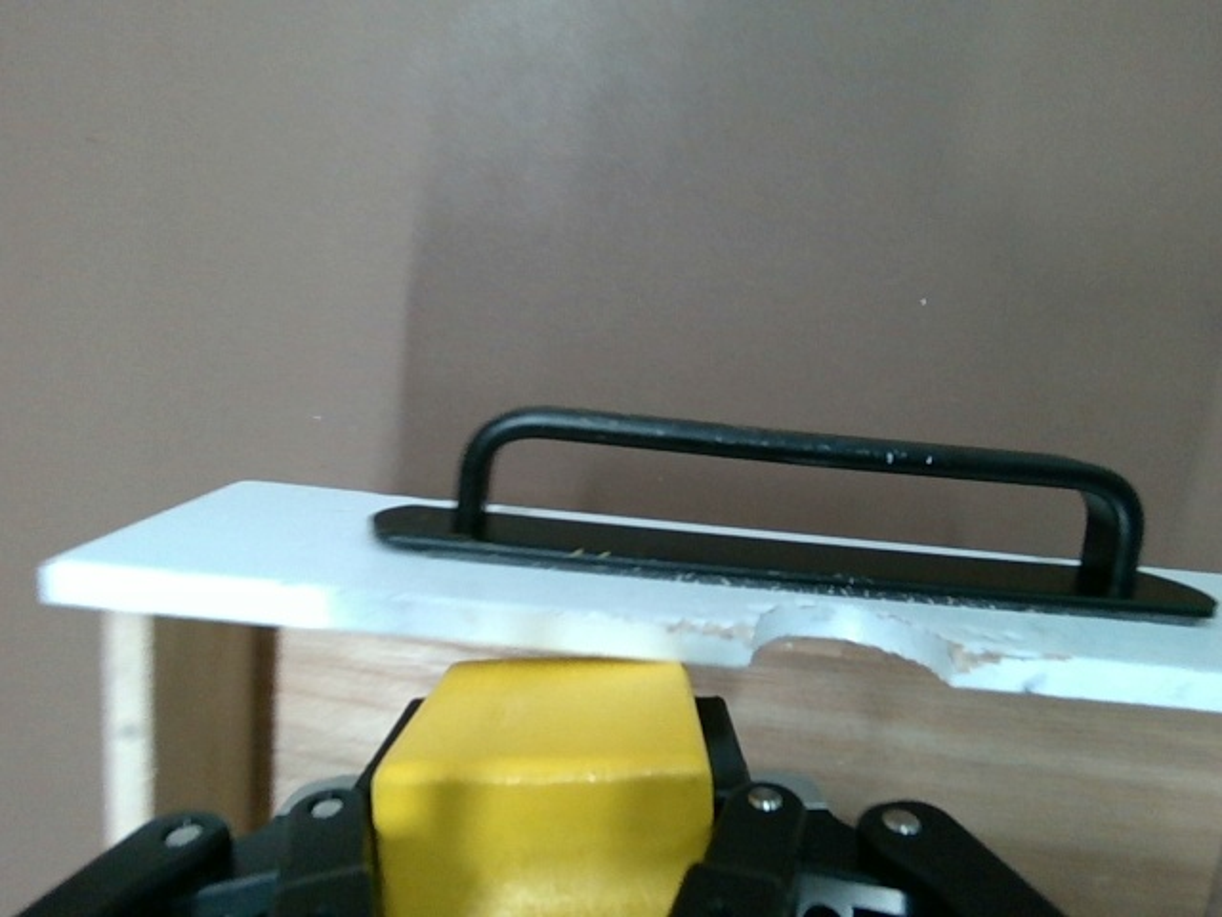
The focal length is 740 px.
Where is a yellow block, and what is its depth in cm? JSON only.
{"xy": [545, 788], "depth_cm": 10.7}
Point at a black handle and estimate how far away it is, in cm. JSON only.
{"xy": [1114, 507], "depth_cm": 17.3}
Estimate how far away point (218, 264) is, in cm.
31.1
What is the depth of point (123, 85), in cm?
29.7
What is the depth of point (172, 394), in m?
0.322
